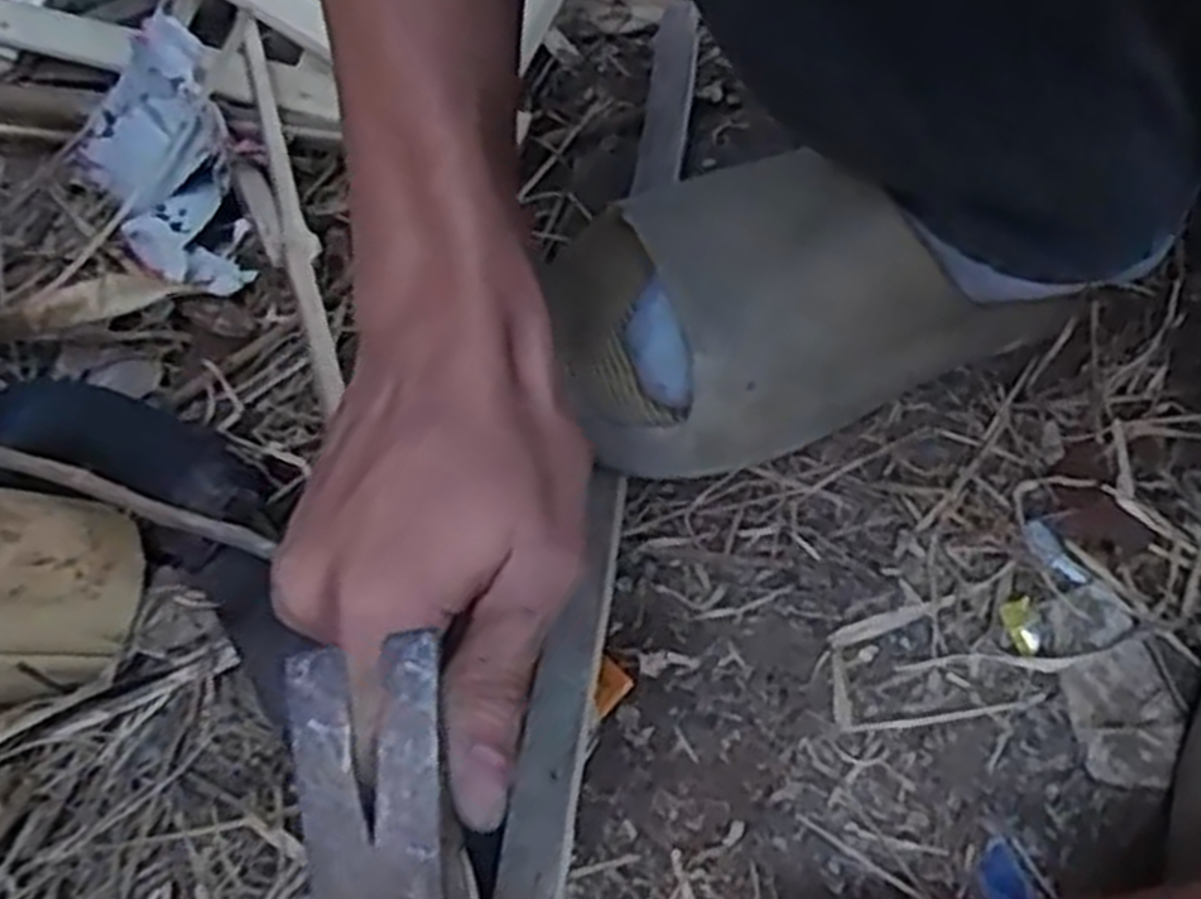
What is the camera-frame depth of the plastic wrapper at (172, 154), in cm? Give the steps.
Edges: (162, 11), (211, 295)
Actual size across the line of sight ≈ 14.0 cm
Size in pixels = √((211 − 162)² + (295 − 11)²) = 288 px
Focal length ≈ 1170 px
Depth = focal length × actual size / size in pixels = 1170 × 14.0 / 288 = 56.9 cm
